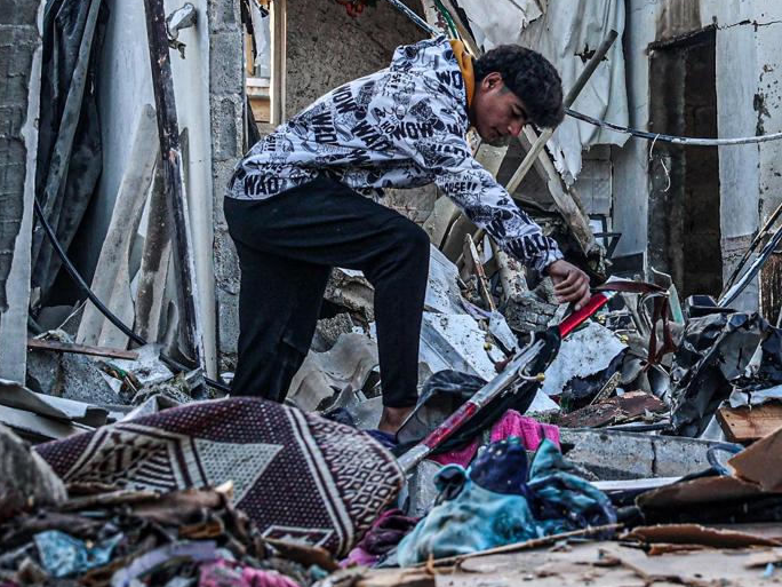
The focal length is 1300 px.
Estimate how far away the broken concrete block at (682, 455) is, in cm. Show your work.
Edges: (653, 443), (719, 443)
Actual span ≈ 21.4 cm
Span in the image = 719 - 653 = 66 px
Depth = focal length × actual span / span in the image = 1300 × 21.4 / 66 = 421.5 cm
